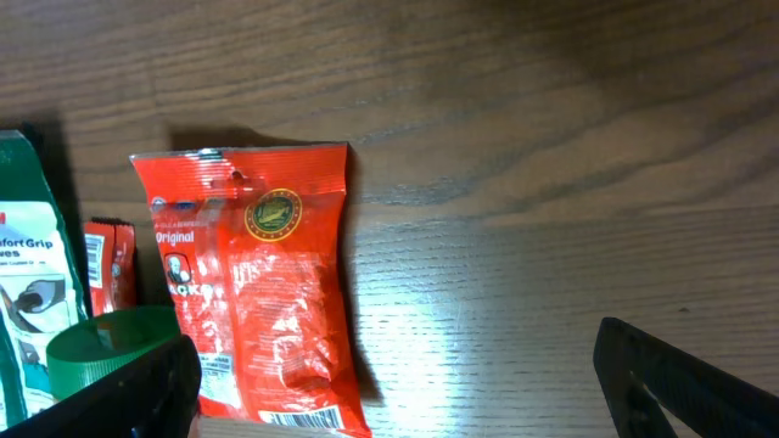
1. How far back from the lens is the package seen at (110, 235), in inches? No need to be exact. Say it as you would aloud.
ten inches
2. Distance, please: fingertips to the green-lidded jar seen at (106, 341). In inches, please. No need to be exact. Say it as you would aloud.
seven inches
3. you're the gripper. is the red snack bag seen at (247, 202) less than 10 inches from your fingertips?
yes
